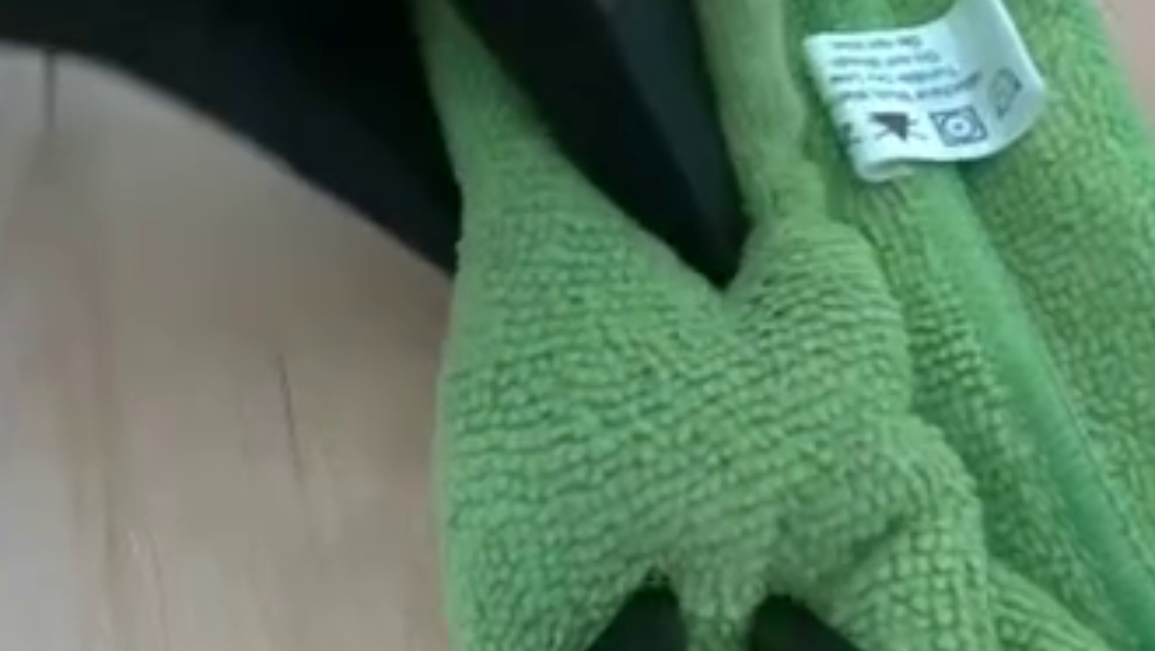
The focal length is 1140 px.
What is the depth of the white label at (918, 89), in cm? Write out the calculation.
Actual size ≈ 2.4 cm
Endpoints: (834, 121), (1027, 49)
Size in the image = √((1027 − 834)² + (121 − 49)²) = 206 px
Depth = focal length × actual size / size in the image = 1140 × 2.4 / 206 = 13.3 cm
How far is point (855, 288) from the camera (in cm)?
10.9
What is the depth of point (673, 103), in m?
0.111
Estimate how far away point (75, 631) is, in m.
0.119
